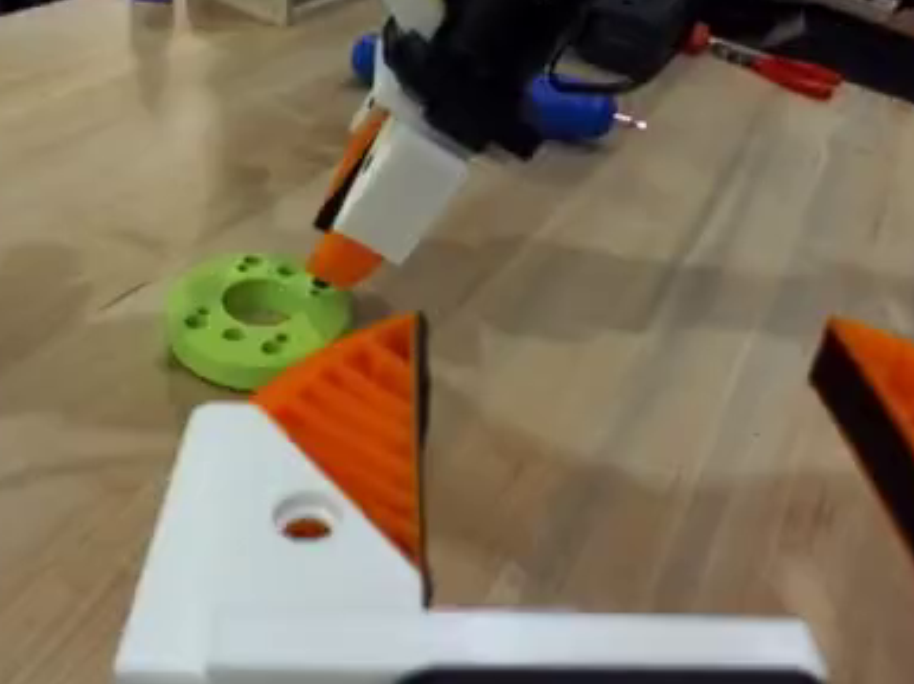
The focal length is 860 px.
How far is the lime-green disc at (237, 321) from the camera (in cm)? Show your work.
Actual size ~ 8.4 cm
Endpoints: (166, 321), (349, 321)
Apparent size = 349 - 166 = 183 px
Depth = focal length * actual size / apparent size = 860 * 8.4 / 183 = 39.5 cm
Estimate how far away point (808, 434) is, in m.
0.441
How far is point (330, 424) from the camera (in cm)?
15.6
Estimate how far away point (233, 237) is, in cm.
49.2
